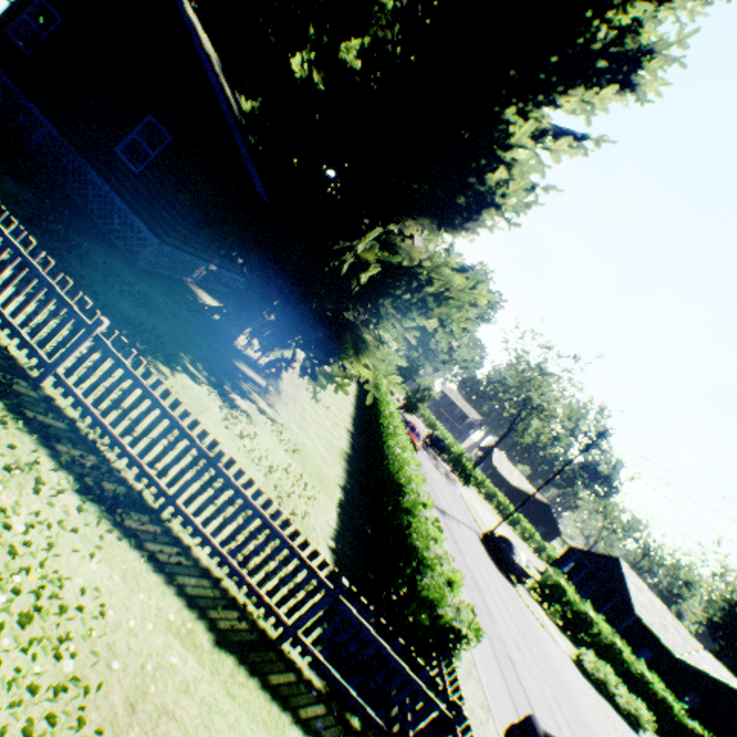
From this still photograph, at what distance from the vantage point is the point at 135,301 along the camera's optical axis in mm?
12376

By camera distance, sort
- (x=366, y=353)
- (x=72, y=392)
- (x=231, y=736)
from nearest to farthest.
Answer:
1. (x=231, y=736)
2. (x=72, y=392)
3. (x=366, y=353)

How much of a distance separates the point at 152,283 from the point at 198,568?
35.0 feet

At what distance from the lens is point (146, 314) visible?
12.4 m

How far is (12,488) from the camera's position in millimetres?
5092

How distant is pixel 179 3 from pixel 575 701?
1125 inches

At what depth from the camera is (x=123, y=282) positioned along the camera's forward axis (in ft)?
41.2

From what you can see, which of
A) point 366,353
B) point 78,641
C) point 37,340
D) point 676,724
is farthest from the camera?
point 676,724

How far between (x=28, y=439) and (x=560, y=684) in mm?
22331

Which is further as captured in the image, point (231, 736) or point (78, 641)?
point (231, 736)

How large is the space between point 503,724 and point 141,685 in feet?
34.8

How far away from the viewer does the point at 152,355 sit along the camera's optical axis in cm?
1066

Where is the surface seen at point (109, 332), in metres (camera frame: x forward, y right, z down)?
(6.75, -3.69, -0.53)

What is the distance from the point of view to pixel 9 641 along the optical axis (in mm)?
4011

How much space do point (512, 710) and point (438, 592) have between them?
7041 mm

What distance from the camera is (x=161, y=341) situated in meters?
11.8

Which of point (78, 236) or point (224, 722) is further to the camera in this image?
point (78, 236)

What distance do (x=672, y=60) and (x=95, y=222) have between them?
18175 millimetres

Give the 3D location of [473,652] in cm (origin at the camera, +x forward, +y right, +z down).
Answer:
(1393, 282, 769)

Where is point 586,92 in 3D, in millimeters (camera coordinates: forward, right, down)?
(14323, 6370, -8160)

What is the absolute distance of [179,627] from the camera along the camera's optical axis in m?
5.70

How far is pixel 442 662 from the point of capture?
27.6 ft
